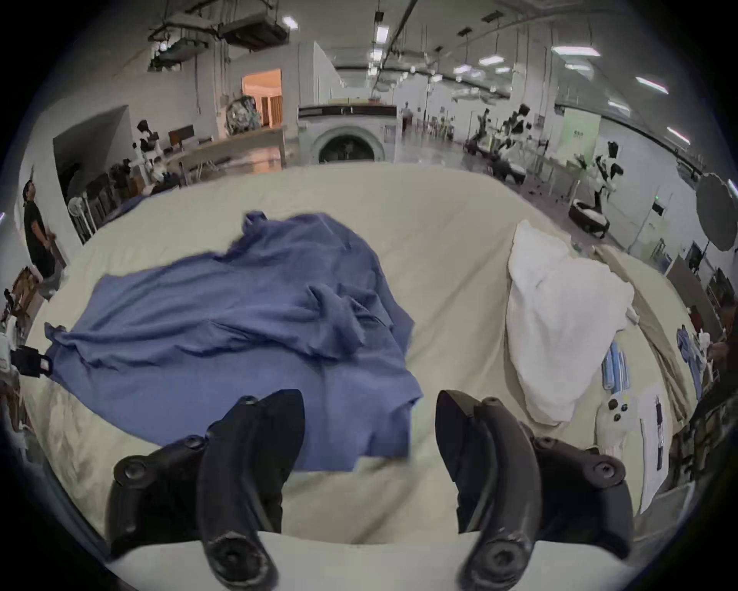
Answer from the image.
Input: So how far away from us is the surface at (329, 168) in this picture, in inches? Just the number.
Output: 26.4
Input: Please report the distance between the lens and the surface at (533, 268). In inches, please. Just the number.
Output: 11.6
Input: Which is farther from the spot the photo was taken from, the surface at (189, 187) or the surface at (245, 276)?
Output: surface at (189, 187)
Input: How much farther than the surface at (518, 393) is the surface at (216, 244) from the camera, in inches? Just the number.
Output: 6.4
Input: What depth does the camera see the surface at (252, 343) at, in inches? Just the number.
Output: 7.7
